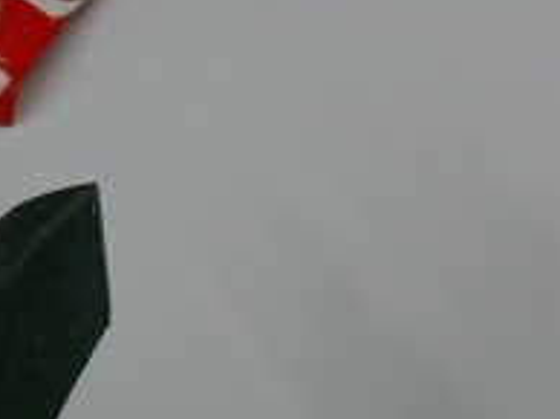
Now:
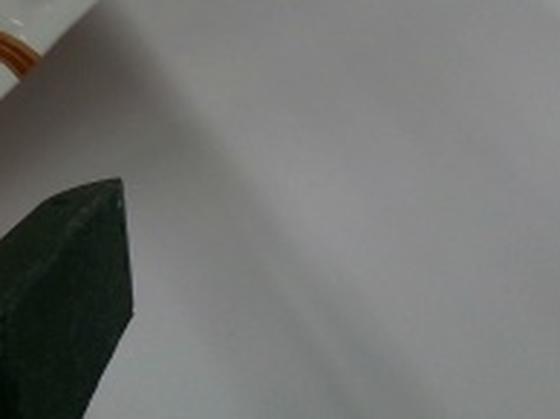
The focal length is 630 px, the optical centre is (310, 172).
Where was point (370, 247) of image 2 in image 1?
[285, 161]
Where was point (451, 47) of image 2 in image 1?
[354, 29]
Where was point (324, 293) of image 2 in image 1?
[250, 190]
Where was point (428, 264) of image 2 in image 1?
[328, 171]
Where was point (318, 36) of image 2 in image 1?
[251, 26]
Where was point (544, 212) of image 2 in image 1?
[420, 135]
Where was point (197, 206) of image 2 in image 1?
[159, 138]
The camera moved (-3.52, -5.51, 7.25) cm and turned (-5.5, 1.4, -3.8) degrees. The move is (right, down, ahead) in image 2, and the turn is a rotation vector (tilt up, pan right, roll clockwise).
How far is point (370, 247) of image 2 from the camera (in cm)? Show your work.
In image 1: (285, 161)
Lens distortion: small
Corrected for the turn = (285, 161) rotated by (5.5, -1.4, 3.8) degrees = (272, 98)
Shift in y = 98 - 247 = -149 px
Pixels from centre = 98 - 172 = -74 px
Depth = (focal length * move down - pixels from centre * move ahead) / shift = (630 * (-5.51) - (-74) * 7.25) / (-149) = (-3471.3 - (-536.5)) / (-149) = -2934.8 / (-149) = 19.7 cm
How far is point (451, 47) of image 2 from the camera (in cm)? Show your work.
In image 1: (354, 29)
Lens distortion: small
Corrected for the turn = (354, 29) rotated by (5.5, -1.4, 3.8) degrees = (351, -33)
Shift in x = 351 - 451 = -100 px
Pixels from centre = 351 - 310 = 41 px
Depth = (focal length * move right - pixels from centre * move ahead) / shift = (630 * (-3.52) - 41 * 7.25) / (-100) = (-2217.6 - 297.25) / (-100) = -2514.85 / (-100) = 25.1 cm
